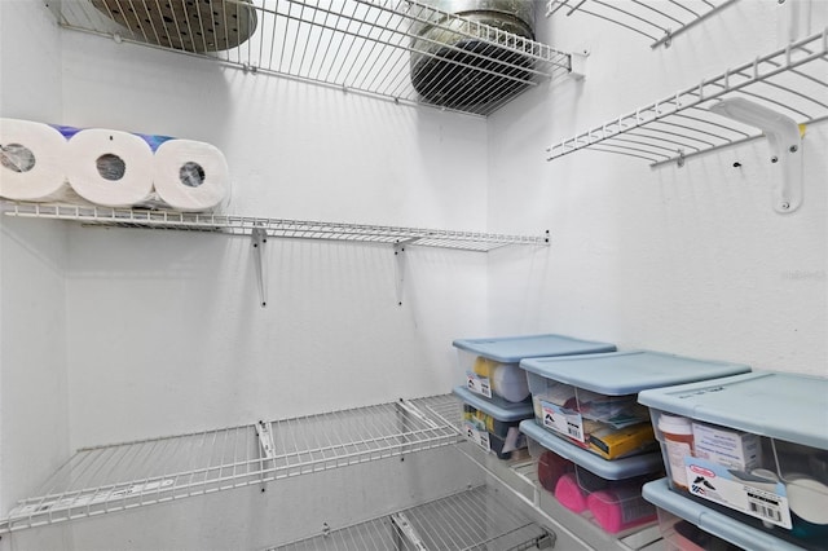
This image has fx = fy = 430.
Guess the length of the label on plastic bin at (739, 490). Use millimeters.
~107 millimeters
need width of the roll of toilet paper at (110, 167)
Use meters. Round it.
~0.13 meters
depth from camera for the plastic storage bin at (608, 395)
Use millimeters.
~518 millimeters
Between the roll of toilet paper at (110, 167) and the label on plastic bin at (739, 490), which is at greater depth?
the roll of toilet paper
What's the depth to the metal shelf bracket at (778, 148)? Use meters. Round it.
~0.53 meters
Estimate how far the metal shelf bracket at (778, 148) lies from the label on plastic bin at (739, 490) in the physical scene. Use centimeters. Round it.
~41 centimeters
